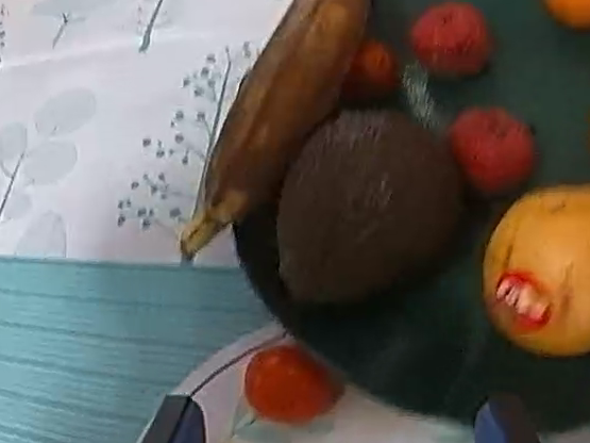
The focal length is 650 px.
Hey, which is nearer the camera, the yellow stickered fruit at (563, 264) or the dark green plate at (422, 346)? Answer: yellow stickered fruit
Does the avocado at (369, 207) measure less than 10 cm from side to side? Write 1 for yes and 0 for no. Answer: 1
